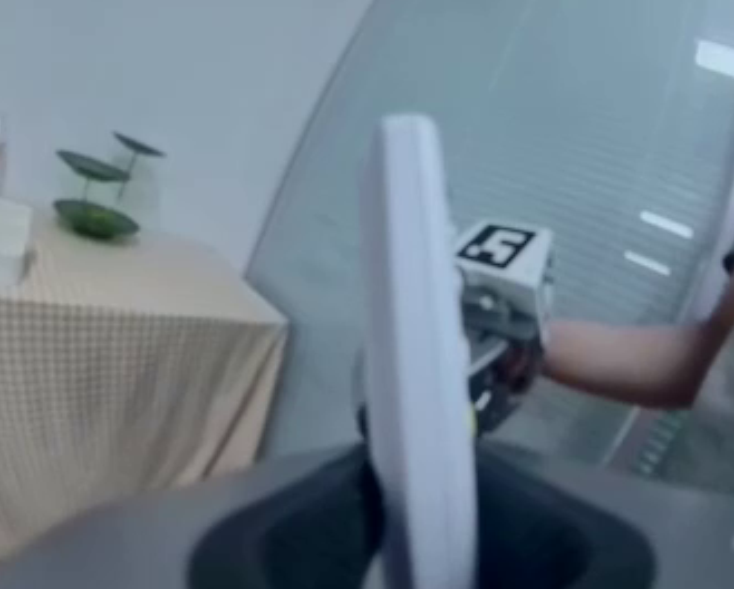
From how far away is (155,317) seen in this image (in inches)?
23.68

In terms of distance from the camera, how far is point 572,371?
0.289 m

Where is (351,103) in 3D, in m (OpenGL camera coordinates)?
(-0.055, 0.546, -0.886)

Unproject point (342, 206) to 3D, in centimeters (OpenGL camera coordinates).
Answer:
(-6.6, 22.9, -86.1)

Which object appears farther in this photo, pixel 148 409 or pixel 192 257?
pixel 192 257

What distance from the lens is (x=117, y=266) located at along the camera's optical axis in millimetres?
681

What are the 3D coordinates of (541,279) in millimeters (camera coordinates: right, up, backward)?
(117, 9, -209)

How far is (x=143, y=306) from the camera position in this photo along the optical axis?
1.959 ft

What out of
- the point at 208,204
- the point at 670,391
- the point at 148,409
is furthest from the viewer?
the point at 208,204

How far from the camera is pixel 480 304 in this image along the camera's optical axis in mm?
235

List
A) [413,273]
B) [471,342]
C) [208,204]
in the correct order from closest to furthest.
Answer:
[413,273]
[471,342]
[208,204]

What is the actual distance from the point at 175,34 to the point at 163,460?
119.0cm

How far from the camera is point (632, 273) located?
46.6 cm

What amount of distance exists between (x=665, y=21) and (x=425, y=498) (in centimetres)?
93.0

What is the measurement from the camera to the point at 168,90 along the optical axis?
0.867 meters

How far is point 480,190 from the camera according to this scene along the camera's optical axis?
646 mm

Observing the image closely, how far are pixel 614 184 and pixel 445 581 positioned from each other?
2.143 ft

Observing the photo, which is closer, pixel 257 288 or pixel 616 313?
pixel 616 313

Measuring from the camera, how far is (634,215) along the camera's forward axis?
46.6cm

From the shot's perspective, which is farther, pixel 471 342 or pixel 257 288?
pixel 257 288

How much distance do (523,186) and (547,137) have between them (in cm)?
11.6

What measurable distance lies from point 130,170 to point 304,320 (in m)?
0.726

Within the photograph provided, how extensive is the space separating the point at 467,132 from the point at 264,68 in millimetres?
724
